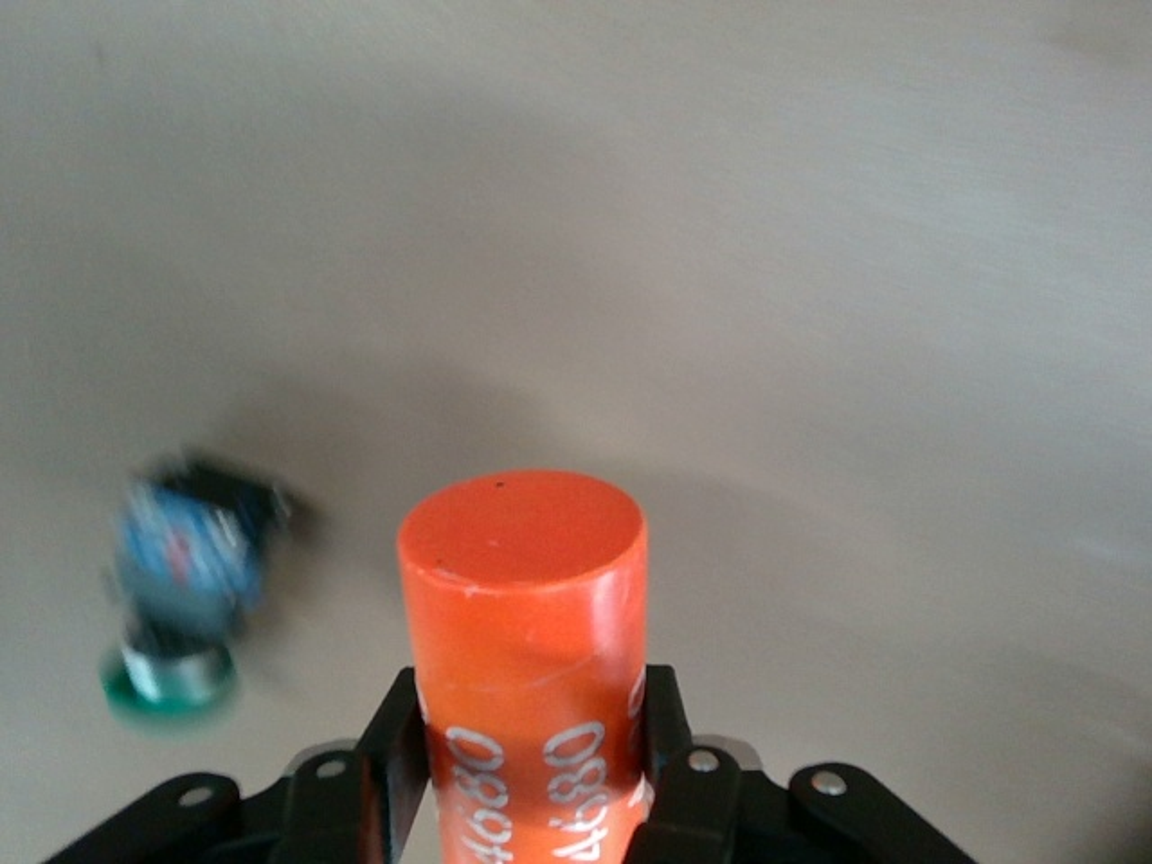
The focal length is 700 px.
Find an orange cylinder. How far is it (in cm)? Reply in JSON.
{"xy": [522, 562], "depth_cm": 12.7}
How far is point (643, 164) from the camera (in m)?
0.182
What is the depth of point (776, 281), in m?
0.190
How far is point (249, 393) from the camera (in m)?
0.214
